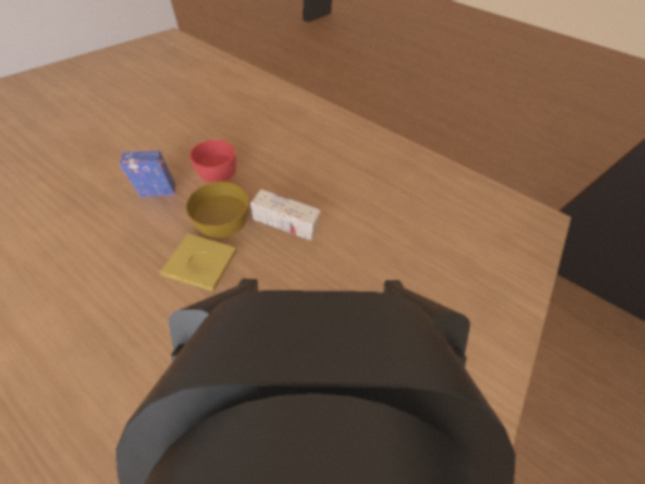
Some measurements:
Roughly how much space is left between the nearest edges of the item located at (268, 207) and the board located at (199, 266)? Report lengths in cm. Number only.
6
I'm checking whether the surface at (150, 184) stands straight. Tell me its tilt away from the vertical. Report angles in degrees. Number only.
0
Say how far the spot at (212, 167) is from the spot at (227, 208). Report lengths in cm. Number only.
7
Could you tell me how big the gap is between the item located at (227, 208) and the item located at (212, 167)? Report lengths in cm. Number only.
3
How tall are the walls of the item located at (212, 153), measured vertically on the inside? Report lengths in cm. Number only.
3
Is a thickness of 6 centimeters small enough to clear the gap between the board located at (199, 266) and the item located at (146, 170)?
Yes
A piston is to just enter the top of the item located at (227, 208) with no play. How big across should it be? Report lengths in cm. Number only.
8
